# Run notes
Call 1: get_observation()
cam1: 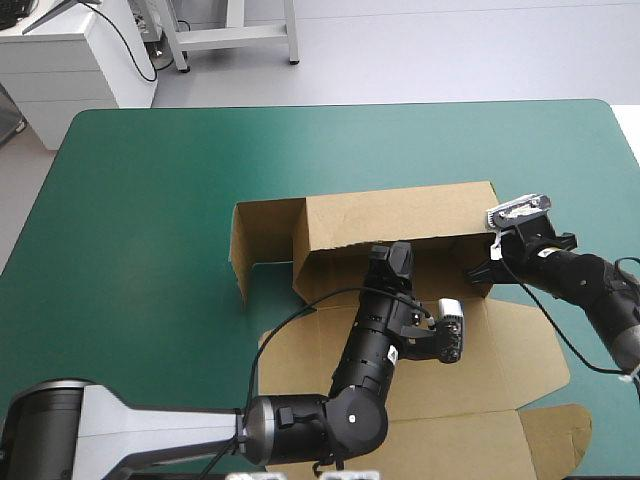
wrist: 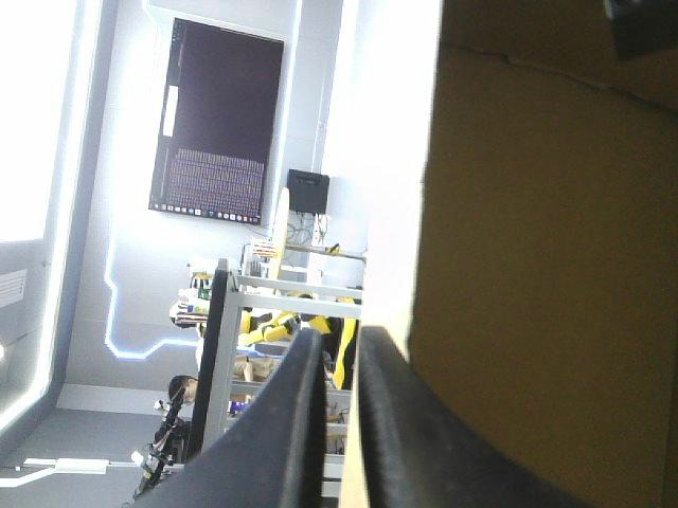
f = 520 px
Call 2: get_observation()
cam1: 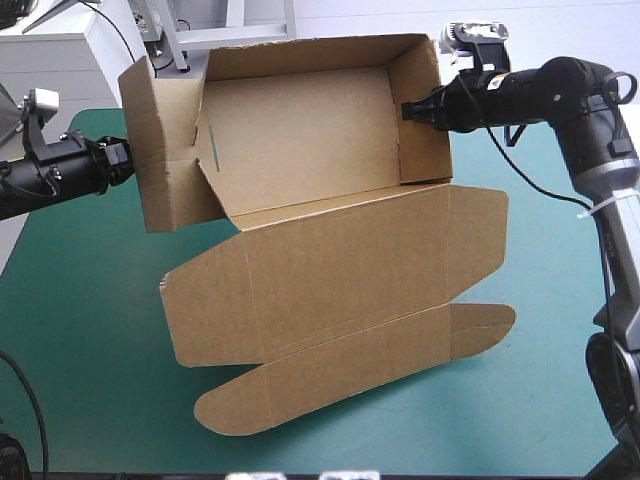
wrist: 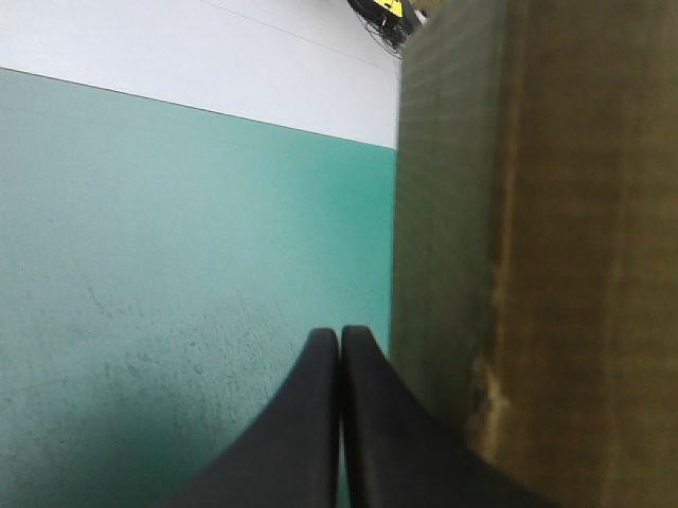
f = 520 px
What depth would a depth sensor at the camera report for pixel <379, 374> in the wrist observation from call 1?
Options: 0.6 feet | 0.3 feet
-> 0.3 feet
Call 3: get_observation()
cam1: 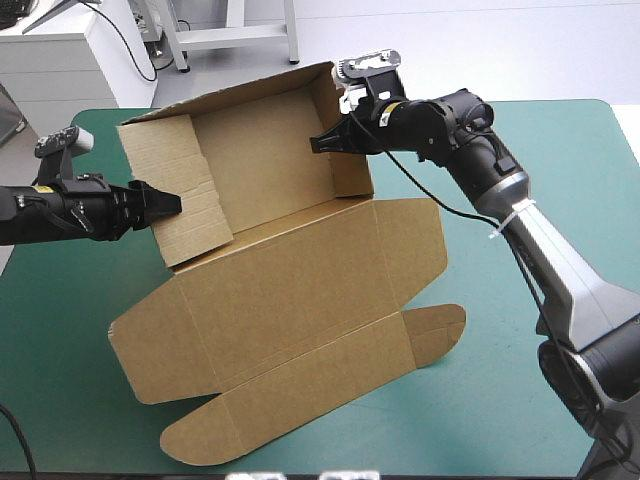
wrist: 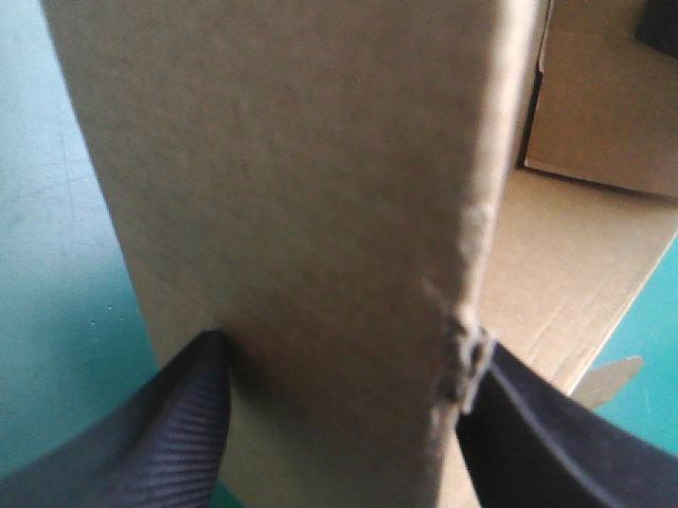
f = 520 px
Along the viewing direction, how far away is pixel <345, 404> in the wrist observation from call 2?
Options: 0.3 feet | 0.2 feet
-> 0.3 feet
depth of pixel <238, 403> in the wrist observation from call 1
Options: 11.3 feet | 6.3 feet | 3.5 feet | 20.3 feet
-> 11.3 feet
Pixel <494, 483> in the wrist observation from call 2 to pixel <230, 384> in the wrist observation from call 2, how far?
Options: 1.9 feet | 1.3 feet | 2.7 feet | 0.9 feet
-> 1.3 feet
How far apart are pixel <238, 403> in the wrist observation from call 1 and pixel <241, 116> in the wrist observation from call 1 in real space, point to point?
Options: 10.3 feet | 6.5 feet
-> 10.3 feet
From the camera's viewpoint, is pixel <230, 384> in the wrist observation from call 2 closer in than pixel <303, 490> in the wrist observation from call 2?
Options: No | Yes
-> No
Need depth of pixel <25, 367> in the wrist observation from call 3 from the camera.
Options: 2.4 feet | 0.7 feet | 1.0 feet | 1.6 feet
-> 1.0 feet
